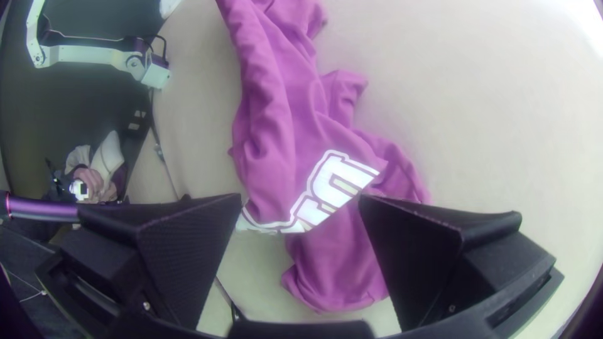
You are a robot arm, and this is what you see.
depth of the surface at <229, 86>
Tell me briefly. Close to 31.2 centimetres.
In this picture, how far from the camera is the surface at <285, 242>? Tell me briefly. Around 22.8 centimetres.
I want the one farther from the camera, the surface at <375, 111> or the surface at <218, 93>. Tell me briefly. My answer is the surface at <218, 93>.
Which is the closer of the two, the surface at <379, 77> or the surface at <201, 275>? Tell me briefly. The surface at <201, 275> is nearer.
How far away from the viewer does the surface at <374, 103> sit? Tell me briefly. It's 21.2 centimetres away.
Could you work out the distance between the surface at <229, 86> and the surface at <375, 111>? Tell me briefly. They're about 21.9 centimetres apart.
